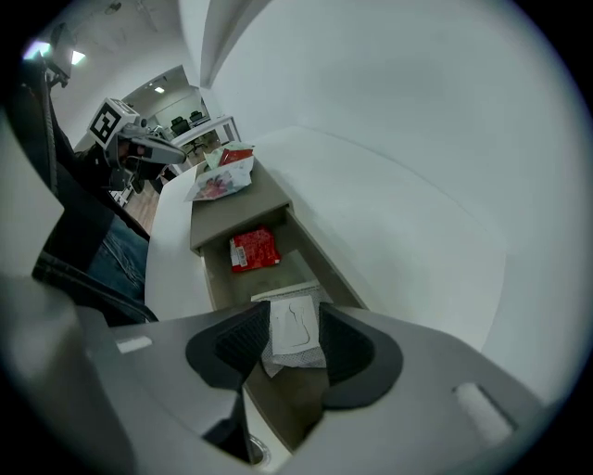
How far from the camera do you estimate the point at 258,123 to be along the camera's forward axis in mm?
862

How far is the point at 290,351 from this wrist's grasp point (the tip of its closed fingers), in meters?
0.057

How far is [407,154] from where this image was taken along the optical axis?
24.3cm

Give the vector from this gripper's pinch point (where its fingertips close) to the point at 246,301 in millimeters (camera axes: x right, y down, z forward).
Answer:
(-48, 24, 39)

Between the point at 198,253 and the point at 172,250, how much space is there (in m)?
0.159

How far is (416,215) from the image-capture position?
188 mm

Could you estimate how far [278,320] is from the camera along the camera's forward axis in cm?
12.1

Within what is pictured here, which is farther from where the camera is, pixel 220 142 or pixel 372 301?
pixel 220 142

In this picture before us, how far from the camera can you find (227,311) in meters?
0.079

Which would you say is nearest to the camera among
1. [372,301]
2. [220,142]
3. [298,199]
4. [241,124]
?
[372,301]

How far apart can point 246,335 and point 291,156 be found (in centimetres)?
38.5

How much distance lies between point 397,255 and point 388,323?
128mm

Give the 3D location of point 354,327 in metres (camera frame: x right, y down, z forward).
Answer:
(0.033, 0.052, 0.065)

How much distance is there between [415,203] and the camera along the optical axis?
202mm

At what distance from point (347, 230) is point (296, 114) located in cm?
59.1

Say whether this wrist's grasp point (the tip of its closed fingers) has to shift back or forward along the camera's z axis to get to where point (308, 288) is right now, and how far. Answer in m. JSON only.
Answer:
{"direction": "forward", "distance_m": 0.036}

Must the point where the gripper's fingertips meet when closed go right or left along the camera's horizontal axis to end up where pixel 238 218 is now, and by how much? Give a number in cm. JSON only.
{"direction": "left", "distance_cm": 5.0}

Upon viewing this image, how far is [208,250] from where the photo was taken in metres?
0.147

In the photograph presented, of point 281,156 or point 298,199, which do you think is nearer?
point 298,199

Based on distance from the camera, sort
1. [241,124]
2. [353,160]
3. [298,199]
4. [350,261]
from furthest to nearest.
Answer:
[241,124]
[353,160]
[298,199]
[350,261]

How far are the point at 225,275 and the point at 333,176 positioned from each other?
0.260 metres

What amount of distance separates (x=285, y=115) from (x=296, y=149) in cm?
37.2

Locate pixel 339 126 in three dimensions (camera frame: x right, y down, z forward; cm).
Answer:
(14.1, -33.3, 36.2)

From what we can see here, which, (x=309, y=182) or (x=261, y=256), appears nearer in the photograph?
(x=261, y=256)

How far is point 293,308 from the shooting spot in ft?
0.417

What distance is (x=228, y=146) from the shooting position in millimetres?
266

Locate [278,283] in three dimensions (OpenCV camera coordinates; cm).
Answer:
(-1.8, 5.6, 15.4)
